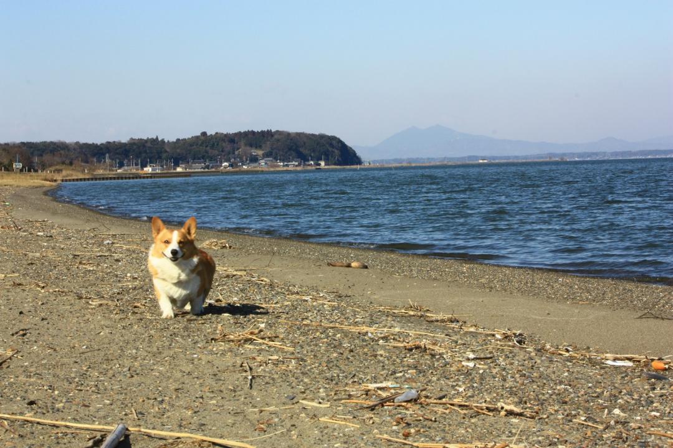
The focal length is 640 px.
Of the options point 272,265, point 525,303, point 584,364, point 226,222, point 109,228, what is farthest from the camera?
point 226,222

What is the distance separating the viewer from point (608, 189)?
150 feet

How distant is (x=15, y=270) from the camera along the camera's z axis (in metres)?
9.80

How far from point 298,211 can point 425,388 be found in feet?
95.2

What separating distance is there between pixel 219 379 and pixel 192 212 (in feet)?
102

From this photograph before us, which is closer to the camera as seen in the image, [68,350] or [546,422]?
[546,422]

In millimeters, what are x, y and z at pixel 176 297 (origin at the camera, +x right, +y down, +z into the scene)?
(-1812, 830, 7188)

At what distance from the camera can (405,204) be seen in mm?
38031

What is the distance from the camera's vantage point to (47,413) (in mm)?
4316

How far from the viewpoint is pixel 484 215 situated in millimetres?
28594

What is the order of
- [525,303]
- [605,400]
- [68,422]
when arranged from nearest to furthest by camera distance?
[68,422], [605,400], [525,303]

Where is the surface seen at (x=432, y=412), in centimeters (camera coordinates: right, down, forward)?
(70, 138, 468)

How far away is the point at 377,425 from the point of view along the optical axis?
439cm

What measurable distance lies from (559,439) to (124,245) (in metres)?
12.4

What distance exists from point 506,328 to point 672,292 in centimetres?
533

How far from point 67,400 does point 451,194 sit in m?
45.1

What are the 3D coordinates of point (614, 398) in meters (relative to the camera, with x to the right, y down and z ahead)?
(2.29, 1.44, 5.24)

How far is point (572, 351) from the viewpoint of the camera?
6965mm

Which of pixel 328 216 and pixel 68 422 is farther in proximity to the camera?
pixel 328 216

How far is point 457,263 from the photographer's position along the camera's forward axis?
1528cm

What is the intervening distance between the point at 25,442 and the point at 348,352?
10.0 feet

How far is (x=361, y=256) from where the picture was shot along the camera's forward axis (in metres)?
16.3

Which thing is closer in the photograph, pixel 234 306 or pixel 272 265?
pixel 234 306
